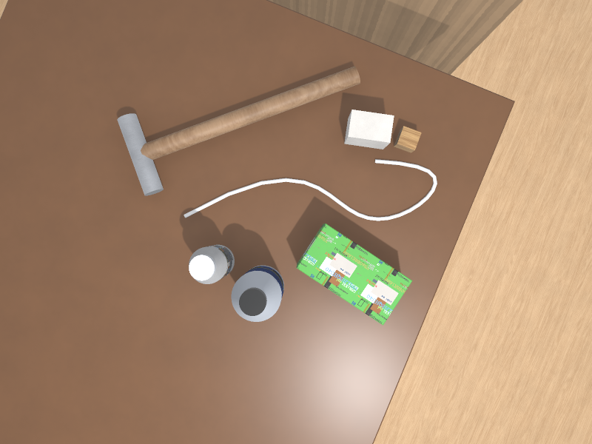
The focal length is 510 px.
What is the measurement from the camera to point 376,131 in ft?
2.134

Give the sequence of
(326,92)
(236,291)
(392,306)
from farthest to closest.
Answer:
(326,92)
(392,306)
(236,291)

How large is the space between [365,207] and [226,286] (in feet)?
0.728

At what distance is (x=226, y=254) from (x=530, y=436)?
4.611ft

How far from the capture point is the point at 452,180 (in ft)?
2.313

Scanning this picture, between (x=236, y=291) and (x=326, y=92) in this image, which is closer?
(x=236, y=291)

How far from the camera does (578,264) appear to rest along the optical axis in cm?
159.7

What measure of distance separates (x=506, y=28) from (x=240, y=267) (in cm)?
135.1

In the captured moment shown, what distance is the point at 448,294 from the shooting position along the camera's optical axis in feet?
5.252

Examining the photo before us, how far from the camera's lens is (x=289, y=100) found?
0.683m

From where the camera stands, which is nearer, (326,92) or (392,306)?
(392,306)

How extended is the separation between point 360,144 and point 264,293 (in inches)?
10.09

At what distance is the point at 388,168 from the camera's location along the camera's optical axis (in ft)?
2.317

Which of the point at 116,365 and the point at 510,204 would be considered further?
the point at 510,204

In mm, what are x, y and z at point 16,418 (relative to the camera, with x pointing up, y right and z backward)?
(-275, -391, -708)

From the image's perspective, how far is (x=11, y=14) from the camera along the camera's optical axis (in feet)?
2.343

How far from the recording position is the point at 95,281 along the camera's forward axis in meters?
0.709

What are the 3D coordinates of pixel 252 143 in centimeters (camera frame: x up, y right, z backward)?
(11.0, -6.1, -70.9)

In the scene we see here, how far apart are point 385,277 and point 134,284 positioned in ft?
1.139

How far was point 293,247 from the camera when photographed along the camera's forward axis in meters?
0.706

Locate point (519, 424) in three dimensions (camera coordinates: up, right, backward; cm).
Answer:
(-63.7, 70.4, -159.4)

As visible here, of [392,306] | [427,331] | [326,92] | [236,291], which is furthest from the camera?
[427,331]

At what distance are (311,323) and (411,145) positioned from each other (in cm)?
28.0
